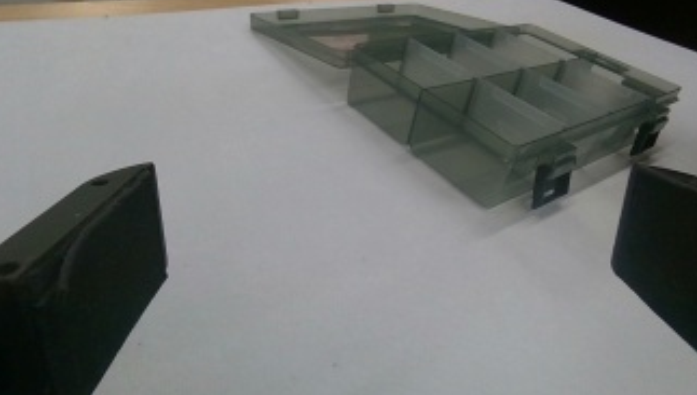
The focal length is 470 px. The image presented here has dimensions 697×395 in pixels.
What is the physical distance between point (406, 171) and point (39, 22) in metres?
0.30

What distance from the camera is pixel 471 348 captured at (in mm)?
181

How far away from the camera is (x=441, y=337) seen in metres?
0.18

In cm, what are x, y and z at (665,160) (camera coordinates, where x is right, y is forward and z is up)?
(22.1, 32.9, 2.6)

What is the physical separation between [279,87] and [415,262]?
17.2 centimetres

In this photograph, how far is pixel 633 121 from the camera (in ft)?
0.97

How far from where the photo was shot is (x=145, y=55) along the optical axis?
1.079ft

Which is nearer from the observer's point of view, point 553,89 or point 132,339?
point 132,339

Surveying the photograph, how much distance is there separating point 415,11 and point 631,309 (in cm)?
39.3

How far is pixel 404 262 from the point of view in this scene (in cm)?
21.0

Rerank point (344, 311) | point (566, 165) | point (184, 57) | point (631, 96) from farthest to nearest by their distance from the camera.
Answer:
point (184, 57)
point (631, 96)
point (566, 165)
point (344, 311)

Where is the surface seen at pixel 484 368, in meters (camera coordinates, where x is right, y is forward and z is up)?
(0.049, 0.175, -0.062)

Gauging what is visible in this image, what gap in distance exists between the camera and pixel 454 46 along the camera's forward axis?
1.130ft

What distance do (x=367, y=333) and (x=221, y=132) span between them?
14.9 cm

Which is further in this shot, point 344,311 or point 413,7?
point 413,7

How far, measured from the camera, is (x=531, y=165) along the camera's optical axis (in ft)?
0.79

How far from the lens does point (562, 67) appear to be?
33.4cm

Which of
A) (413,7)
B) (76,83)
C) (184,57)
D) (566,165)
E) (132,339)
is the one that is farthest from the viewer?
(413,7)

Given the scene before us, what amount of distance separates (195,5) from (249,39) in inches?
5.78

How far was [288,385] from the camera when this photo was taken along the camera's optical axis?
6.19 inches

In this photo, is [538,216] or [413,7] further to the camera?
[413,7]

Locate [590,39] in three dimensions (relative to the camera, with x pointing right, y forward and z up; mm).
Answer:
(277, 531, 181)

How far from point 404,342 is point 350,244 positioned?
2.06 inches
